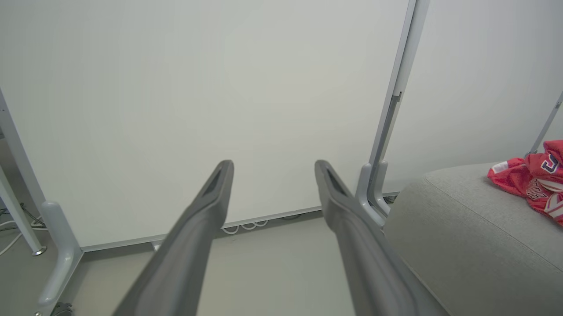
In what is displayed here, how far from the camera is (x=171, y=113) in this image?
0.514 m

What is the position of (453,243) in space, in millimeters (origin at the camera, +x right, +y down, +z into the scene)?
(358, 192, 428)

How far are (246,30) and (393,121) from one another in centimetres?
56.8

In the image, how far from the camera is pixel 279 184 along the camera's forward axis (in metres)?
0.703

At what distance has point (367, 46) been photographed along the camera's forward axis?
59.8cm

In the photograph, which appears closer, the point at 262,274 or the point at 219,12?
the point at 219,12

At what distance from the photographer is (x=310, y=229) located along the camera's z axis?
2.656ft

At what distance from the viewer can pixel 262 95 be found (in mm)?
566

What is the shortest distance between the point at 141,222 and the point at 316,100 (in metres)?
0.608

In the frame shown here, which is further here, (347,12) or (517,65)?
(517,65)

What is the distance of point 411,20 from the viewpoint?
0.607 metres

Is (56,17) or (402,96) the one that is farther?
(402,96)

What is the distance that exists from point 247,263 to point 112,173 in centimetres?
45.1

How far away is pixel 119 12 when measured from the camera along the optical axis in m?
0.409

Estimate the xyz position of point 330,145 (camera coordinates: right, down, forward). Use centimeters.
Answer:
(16.7, -1.9, 70.1)

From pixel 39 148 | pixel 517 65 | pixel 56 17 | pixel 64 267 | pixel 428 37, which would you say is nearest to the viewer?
pixel 56 17

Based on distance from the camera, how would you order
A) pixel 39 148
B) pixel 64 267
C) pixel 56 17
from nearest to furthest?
1. pixel 56 17
2. pixel 39 148
3. pixel 64 267

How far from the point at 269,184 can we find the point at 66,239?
56.7cm

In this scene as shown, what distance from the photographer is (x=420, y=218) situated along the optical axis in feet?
1.663

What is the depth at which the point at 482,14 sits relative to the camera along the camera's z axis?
2.198ft

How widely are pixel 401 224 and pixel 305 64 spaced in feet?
1.621

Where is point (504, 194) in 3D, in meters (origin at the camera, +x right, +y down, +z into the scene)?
(0.472, 0.093, 0.430)

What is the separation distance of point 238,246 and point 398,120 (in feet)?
2.315
